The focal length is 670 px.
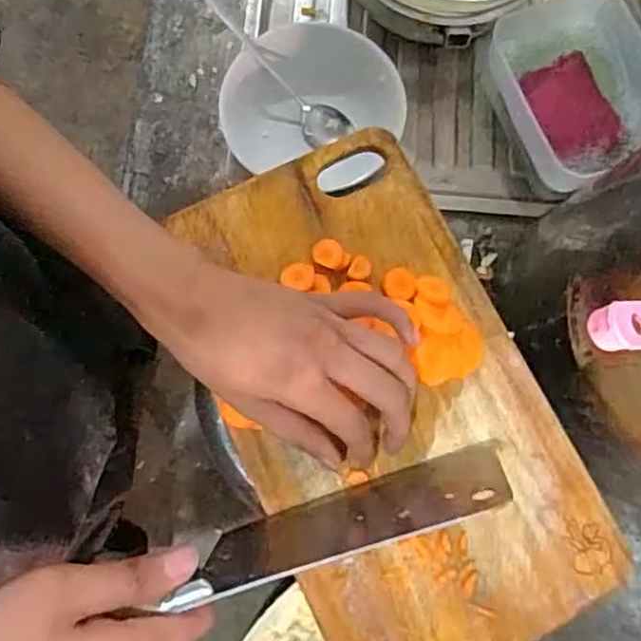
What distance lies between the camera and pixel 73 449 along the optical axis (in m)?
0.399

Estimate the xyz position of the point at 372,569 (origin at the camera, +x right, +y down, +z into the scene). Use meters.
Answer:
(0.029, 0.139, 0.404)

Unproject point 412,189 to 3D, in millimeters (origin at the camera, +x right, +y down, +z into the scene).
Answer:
(61, -88, 435)

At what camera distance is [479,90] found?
623mm

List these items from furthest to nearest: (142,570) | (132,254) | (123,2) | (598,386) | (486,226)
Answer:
(123,2)
(486,226)
(598,386)
(132,254)
(142,570)

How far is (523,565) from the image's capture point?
1.331ft

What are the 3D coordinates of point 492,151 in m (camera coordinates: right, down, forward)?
(0.162, -0.160, 0.617)

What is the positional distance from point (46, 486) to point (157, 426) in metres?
0.190

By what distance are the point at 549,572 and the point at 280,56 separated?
1.462ft

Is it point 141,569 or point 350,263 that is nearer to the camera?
point 141,569

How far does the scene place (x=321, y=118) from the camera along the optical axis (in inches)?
22.87

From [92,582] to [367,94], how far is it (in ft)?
1.450

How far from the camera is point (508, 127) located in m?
0.617

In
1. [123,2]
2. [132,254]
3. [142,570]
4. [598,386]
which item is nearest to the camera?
[142,570]

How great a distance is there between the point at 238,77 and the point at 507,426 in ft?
1.209

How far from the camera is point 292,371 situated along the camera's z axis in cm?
33.9

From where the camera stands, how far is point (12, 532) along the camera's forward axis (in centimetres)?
35.8

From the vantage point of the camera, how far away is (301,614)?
1.731 feet

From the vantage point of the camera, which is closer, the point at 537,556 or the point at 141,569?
the point at 141,569

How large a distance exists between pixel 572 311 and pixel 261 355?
19.1 centimetres

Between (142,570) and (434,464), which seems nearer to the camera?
(142,570)

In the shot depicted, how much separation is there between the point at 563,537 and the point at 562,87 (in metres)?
0.383

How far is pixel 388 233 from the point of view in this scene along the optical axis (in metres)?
0.428
